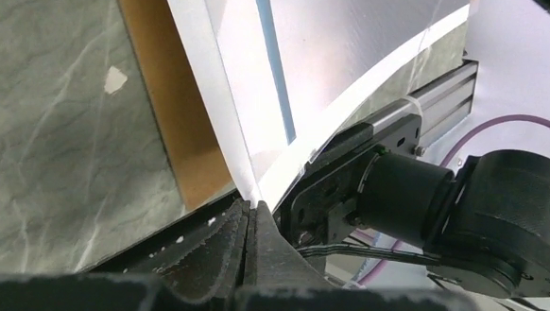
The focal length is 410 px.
Operator: From where this photo was taken, how far away is the spot at 335,68? Answer in metres. Tell me briefly.
Robot: 0.27 meters or so.
Operator: Is the spot at 101,53 nearer the camera than the spot at 507,244, or is it the reverse? Tell me briefly.
Robot: The spot at 101,53, by the look of it.
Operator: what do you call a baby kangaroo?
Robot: a joey
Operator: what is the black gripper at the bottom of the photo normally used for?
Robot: it's used for grabbing and holding things.
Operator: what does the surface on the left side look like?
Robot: grey-green with a marbled pattern
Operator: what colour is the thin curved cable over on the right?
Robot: the thin curved cable is purple.
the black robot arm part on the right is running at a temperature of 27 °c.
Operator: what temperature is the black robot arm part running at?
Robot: it's running at 27 °c.
Operator: Which is closer to the camera if you compare the board @ 163,99 and the spot at 253,60? Tell me briefly.
Robot: The board @ 163,99, by the look of it.
